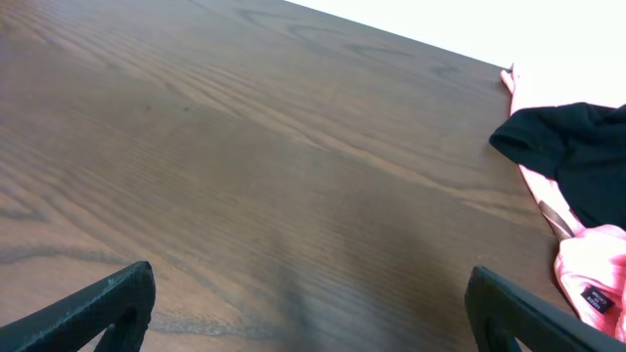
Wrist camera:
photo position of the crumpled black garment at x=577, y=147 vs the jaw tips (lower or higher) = higher
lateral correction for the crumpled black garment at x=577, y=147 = right
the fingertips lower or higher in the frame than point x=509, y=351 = higher
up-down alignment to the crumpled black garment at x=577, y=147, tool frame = 4.1 centimetres down
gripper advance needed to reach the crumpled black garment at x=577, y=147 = 24.6 centimetres
